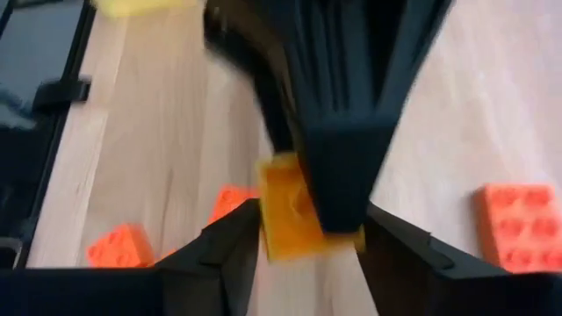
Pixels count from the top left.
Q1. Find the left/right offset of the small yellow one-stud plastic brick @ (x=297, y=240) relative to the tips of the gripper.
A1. 0.006 m left

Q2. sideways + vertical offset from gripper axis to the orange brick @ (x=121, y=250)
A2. 0.117 m left and 0.067 m down

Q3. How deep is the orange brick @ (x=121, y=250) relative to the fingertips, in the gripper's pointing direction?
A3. around 0.058 m

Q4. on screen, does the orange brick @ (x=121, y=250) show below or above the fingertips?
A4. below

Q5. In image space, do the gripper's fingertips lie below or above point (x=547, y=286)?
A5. above

